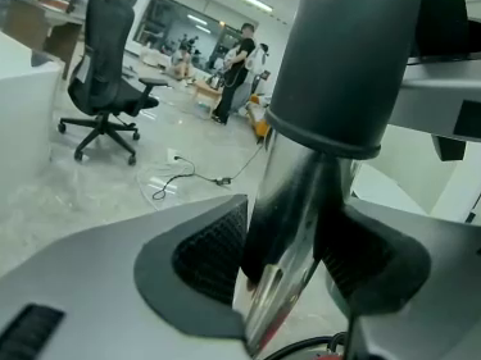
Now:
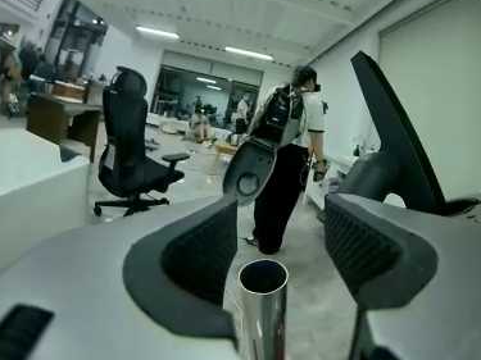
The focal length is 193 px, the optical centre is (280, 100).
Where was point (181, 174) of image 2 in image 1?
[155, 102]
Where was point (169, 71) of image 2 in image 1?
[161, 1]
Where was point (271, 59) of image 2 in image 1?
[269, 11]
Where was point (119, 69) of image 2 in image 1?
out of view
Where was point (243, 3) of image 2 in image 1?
out of view
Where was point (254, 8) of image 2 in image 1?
out of view
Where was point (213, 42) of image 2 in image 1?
out of view
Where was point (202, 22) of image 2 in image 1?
out of view
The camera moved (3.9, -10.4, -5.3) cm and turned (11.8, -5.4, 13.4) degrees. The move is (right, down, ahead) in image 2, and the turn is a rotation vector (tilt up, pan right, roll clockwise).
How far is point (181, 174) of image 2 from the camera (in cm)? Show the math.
Same point in image 1: (155, 102)
Lens distortion: too large to triangulate
Depth ≈ 139.6 cm
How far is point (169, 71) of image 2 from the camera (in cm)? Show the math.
Same point in image 1: (161, 1)
Lens distortion: too large to triangulate
Depth ≈ 455.3 cm
